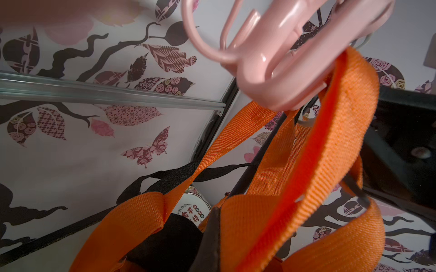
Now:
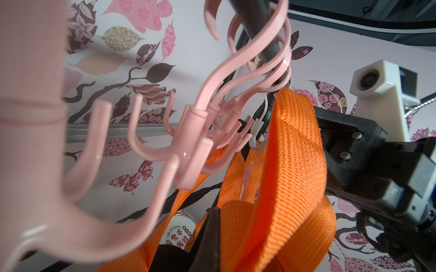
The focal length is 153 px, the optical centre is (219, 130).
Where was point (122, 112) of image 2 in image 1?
[137, 77]
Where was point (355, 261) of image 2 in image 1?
[383, 268]
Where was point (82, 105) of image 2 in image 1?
[94, 61]
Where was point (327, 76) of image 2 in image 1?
[383, 52]
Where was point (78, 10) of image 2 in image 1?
out of view
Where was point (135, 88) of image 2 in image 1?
[152, 49]
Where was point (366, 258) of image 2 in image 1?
[398, 266]
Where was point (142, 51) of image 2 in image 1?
[162, 2]
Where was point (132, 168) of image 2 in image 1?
[146, 141]
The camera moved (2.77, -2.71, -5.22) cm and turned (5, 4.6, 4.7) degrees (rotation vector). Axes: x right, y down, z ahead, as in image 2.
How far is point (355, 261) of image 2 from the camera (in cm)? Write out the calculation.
Match in image 1: (383, 268)
Lens distortion: small, but non-square pixels can throw off triangulation
Estimated depth ~ 51.8 cm
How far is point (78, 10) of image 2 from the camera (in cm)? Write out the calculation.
Match in image 1: out of view, so can't triangulate
Estimated depth ~ 26.0 cm
